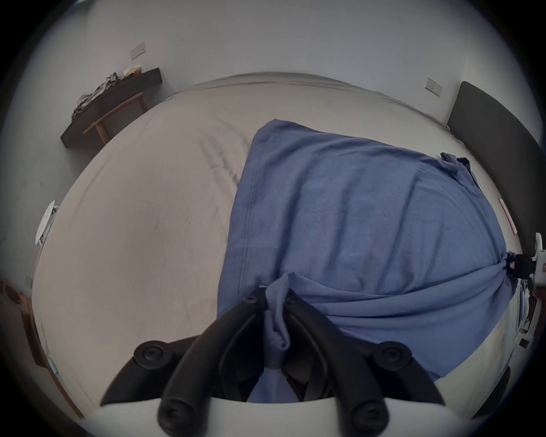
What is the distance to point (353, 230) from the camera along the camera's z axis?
146mm

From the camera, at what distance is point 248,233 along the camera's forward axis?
15.0 centimetres

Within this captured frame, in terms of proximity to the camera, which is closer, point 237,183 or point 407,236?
point 407,236

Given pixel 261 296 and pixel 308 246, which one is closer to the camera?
pixel 261 296

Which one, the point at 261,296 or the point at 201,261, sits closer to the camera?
the point at 261,296

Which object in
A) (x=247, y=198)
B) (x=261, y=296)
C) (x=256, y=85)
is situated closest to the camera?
(x=261, y=296)

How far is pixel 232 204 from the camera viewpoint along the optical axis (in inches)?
6.93

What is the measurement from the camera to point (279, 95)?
0.429m

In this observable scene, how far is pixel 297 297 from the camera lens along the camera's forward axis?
0.093 m

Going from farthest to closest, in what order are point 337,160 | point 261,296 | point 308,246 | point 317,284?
point 337,160
point 308,246
point 317,284
point 261,296

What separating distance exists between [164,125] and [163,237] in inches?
15.55

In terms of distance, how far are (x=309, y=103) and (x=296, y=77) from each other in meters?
0.530

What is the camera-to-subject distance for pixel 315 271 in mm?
124

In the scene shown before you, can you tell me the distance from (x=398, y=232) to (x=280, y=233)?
125 mm

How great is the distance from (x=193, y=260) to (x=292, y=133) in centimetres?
24.2

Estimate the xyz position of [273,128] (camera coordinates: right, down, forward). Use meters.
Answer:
(0.000, -0.159, 0.256)

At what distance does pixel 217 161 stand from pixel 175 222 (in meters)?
0.109

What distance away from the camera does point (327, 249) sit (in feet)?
0.438

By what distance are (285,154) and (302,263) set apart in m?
0.162

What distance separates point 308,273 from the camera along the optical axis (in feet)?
0.406

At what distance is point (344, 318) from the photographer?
0.107 m

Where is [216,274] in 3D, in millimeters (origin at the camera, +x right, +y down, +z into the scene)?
(-50, 50, 133)

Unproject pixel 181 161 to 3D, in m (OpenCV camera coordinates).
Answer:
(-0.151, -0.095, 0.228)
